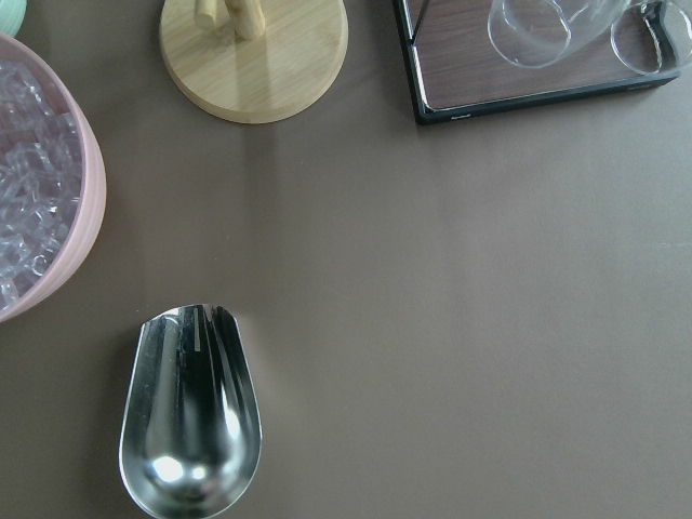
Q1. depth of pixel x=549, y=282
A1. 400 millimeters

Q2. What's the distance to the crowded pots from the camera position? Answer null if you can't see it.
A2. null

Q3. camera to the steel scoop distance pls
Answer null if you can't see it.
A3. 356 millimeters

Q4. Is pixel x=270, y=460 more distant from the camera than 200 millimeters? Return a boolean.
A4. True

